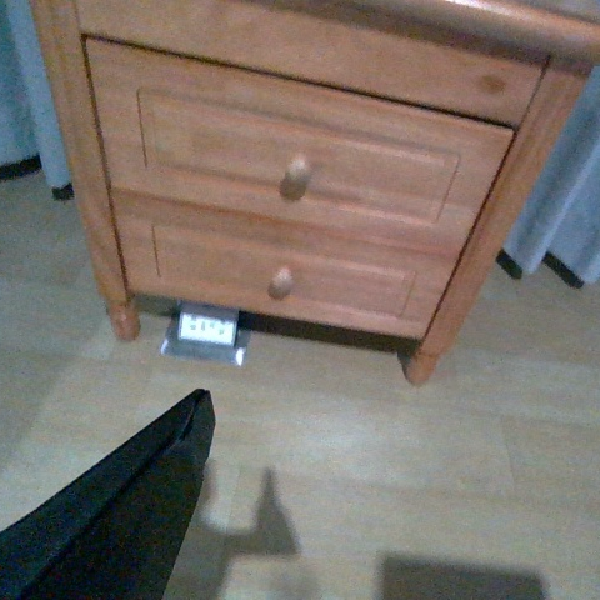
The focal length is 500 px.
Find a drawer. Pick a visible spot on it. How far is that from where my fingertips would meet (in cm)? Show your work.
Where the fingertips would meet: at (409, 412), depth ≈ 10.2 cm
Drawer: at (204, 134), depth ≈ 44.4 cm
Forward = object depth − fingertip depth = 44.4 − 10.2 = 34.2 cm
Right of the fingertips ≈ -15.3 cm
Down from the fingertips ≈ -17.6 cm
Distance = √(forward² + right² + down²) = √(34.2² + (-15.3)² + (-17.6)²) = 41.4 cm
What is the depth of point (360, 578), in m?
0.532
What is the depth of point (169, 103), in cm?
42.8
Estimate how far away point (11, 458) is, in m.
0.548
